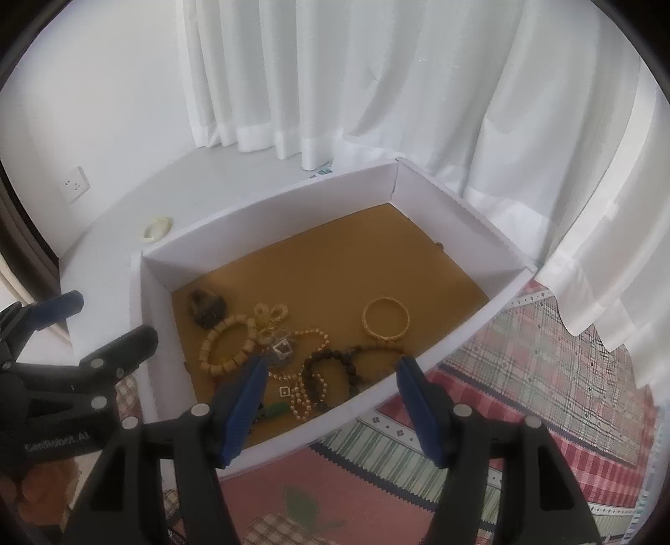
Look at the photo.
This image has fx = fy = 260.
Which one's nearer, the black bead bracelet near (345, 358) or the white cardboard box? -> the white cardboard box
